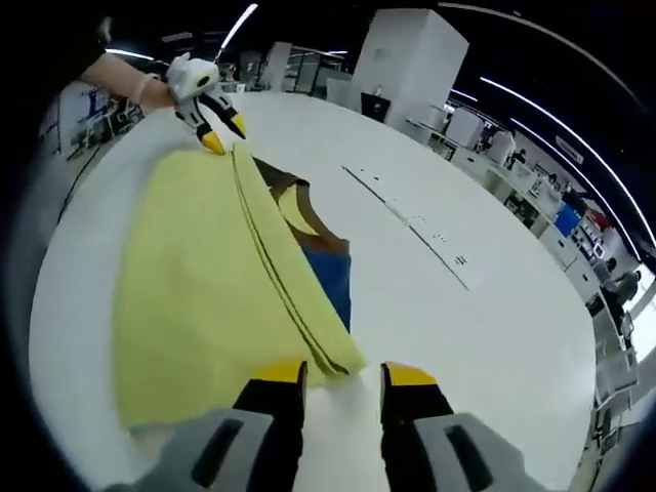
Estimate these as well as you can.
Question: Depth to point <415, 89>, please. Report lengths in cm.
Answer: 194.6

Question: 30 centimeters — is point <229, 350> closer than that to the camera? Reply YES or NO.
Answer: YES

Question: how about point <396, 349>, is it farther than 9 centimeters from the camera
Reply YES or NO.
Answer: YES

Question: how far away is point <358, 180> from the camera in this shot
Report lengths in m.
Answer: 0.348

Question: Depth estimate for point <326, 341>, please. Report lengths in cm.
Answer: 14.2

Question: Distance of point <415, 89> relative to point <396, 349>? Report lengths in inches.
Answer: 117.6

